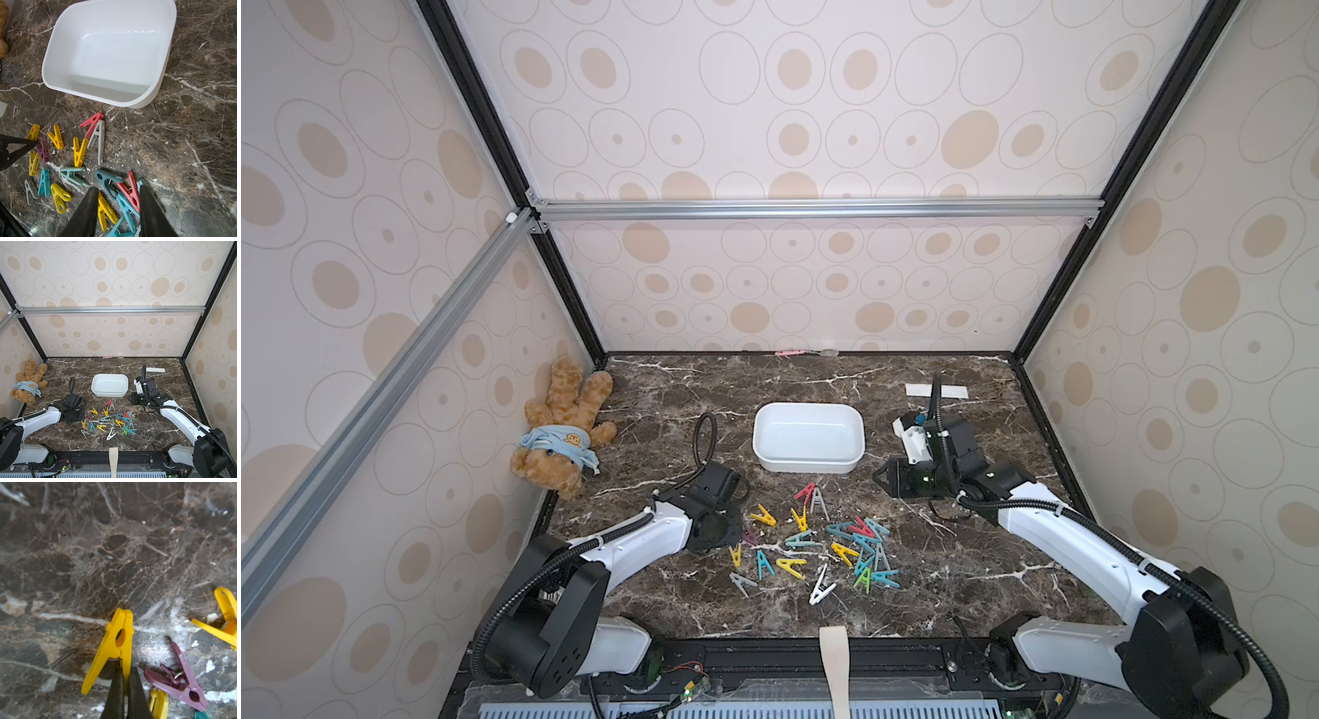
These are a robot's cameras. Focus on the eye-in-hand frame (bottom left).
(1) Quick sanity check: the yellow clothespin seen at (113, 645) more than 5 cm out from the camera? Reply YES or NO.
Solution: YES
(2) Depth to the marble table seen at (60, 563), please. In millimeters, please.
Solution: Seen from the camera, the marble table seen at (60, 563) lies at a depth of 83 mm.
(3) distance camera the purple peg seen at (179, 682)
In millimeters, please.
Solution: Along the camera's viewing axis, the purple peg seen at (179, 682) is 99 mm out.
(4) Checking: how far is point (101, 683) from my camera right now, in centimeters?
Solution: The camera is separated from point (101, 683) by 9.8 cm.
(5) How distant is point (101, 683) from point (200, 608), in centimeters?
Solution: Measured point to point, point (200, 608) and point (101, 683) are 9.0 cm apart.
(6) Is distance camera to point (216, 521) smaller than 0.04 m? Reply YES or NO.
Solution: NO
